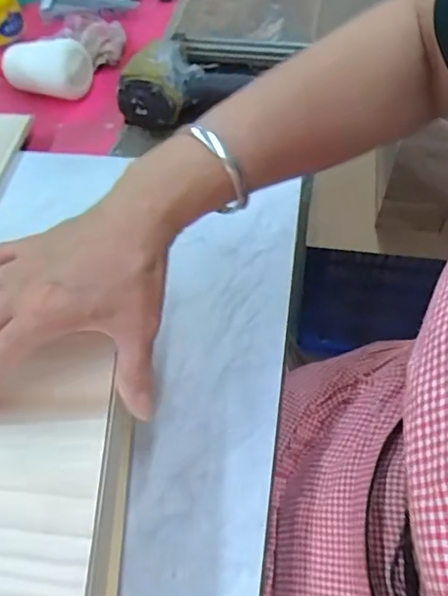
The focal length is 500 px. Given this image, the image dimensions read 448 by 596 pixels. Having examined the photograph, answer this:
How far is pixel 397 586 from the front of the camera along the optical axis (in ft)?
0.947

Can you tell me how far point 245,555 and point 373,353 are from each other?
0.756 feet

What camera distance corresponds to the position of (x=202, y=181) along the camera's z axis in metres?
0.293

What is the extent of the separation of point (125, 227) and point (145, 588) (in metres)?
0.223

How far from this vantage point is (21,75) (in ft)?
1.963

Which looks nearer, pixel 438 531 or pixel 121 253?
pixel 438 531

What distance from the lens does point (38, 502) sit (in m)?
0.297

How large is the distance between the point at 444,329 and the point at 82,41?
59.0cm

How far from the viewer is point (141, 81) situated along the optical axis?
0.514m

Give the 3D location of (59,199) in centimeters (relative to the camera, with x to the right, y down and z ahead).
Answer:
(-16.5, -9.9, 50.8)

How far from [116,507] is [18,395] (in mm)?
95

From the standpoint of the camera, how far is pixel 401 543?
0.977 ft

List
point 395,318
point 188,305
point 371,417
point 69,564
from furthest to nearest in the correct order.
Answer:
point 395,318 → point 188,305 → point 371,417 → point 69,564

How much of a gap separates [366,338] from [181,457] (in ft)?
2.485

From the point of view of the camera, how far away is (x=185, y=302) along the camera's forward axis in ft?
1.400

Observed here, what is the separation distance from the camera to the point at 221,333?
1.347ft

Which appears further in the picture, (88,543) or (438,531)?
(88,543)

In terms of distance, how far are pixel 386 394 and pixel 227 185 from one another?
0.670ft

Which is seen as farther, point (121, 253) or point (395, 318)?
point (395, 318)

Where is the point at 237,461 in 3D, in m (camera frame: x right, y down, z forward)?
(0.010, 0.115, 0.358)

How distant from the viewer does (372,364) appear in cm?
46.6

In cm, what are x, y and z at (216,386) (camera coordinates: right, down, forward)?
(-0.6, 6.7, 38.9)

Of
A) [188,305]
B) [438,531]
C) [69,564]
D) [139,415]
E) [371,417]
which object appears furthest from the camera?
[188,305]
